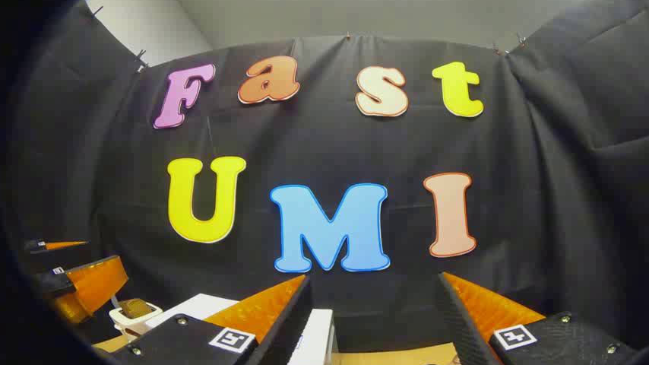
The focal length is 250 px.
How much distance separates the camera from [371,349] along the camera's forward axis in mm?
592

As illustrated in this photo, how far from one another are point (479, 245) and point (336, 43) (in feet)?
3.24

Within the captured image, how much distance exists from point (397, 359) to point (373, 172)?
0.69 metres

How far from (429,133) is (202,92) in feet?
2.83

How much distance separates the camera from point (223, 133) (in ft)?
2.50

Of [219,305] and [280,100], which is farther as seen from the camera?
[280,100]

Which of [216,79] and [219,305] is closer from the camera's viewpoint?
[219,305]

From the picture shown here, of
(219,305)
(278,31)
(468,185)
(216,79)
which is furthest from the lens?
(278,31)

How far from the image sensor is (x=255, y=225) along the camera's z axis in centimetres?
71.3

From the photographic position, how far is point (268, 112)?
0.76 m

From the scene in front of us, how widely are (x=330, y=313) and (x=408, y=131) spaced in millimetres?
651

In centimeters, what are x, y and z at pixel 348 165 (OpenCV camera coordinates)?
(7.1, -5.8, 72.2)

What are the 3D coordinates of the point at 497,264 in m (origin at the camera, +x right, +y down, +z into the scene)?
(0.532, 0.308, 0.585)

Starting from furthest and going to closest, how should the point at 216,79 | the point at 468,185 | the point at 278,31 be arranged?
the point at 278,31 > the point at 216,79 > the point at 468,185

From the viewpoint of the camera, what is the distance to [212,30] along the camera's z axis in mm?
1642

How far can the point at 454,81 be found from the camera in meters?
0.73

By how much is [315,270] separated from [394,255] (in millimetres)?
239

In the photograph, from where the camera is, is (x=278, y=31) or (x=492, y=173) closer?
(x=492, y=173)

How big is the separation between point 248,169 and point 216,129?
0.21m

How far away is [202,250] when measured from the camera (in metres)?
0.71

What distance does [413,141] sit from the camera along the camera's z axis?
71.5 cm

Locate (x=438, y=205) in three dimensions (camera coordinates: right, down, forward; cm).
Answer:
(34.1, 8.2, 66.8)

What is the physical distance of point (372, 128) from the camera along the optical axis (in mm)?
736
